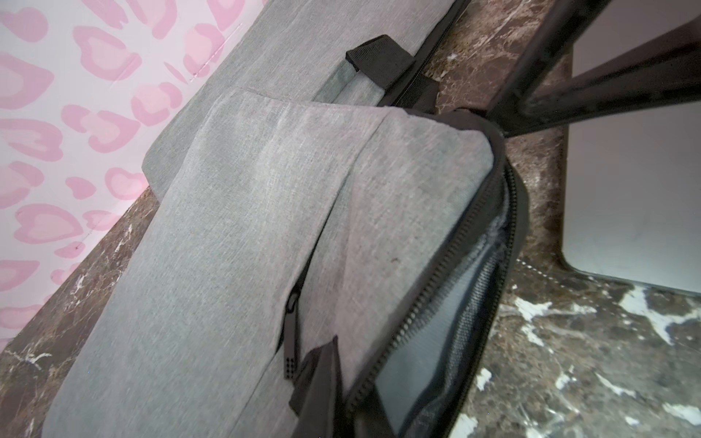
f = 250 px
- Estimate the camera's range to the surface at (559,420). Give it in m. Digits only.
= 0.129
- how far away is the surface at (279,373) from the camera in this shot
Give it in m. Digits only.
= 0.127
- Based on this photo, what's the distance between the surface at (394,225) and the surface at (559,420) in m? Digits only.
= 0.141
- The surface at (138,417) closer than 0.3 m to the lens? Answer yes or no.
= Yes.
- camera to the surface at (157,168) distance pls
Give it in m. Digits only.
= 0.334
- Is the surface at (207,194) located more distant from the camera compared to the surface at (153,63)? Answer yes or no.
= No.
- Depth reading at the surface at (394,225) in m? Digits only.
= 0.090
